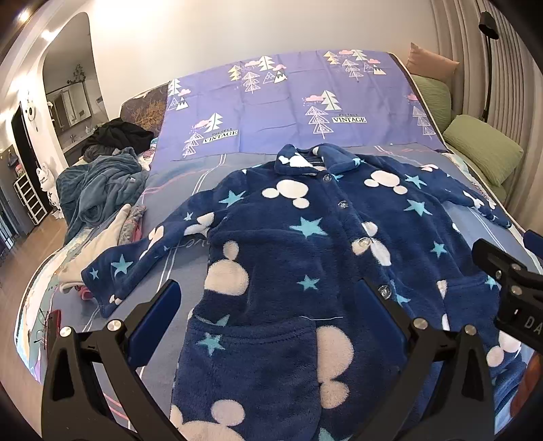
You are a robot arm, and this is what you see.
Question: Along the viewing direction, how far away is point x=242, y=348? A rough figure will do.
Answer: 17 centimeters.

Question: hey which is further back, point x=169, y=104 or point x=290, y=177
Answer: Point x=169, y=104.

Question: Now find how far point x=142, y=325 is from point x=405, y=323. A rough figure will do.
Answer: 11 centimeters.

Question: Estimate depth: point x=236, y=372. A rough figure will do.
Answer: 15 centimeters.

